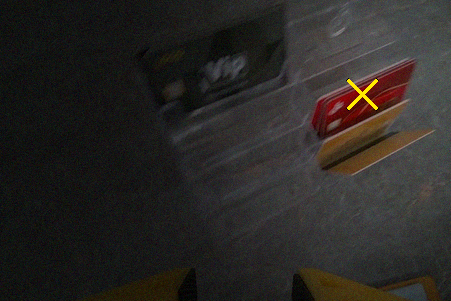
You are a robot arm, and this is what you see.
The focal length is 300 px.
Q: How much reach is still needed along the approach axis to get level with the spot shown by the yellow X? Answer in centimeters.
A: 15.5
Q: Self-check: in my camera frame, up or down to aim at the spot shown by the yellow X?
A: up
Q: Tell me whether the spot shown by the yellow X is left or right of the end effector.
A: right
